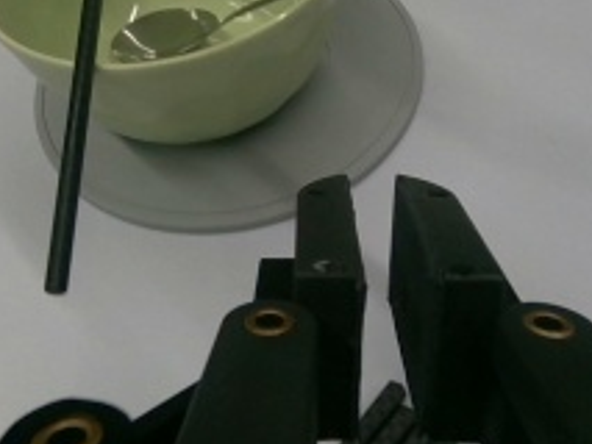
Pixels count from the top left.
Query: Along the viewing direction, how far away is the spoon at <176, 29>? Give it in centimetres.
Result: 23.8 centimetres.
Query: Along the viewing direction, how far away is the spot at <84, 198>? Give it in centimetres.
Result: 22.3 centimetres.
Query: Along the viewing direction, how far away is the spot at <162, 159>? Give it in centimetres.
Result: 22.6 centimetres.
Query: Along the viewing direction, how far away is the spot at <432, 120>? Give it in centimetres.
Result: 23.1 centimetres.
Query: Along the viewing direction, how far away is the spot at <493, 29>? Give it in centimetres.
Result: 25.4 centimetres.
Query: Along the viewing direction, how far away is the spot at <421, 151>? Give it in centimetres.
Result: 22.4 centimetres.
